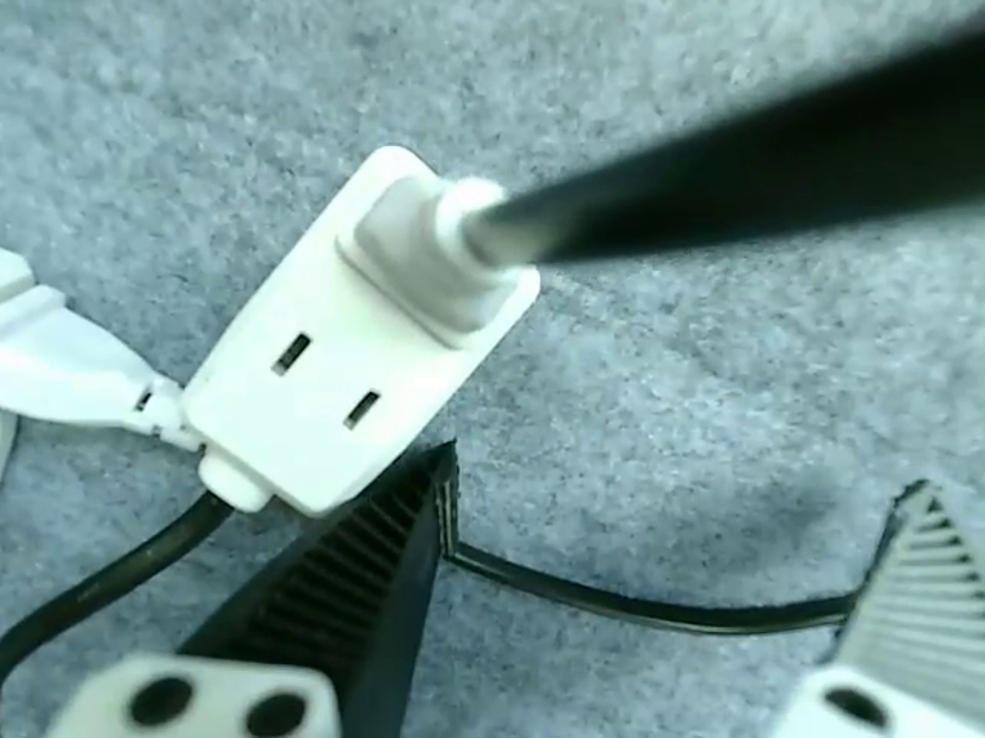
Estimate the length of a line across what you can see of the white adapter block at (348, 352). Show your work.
Real size ≈ 2.8 cm
Edge pixels: (265, 281), (427, 421)
Apparent size = sqrt((427 - 265)^2 + (421 - 281)^2) = 214 px
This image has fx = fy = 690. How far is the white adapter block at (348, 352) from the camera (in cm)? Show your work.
Distance from the camera = focal length * real size / apparent size = 690 * 2.8 / 214 = 9.0 cm
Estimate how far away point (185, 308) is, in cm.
11.4
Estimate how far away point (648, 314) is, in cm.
11.1
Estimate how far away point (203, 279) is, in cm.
11.2
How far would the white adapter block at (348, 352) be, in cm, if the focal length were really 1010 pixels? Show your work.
Distance from the camera = focal length * real size / apparent size = 1010 * 2.8 / 214 = 13.2 cm
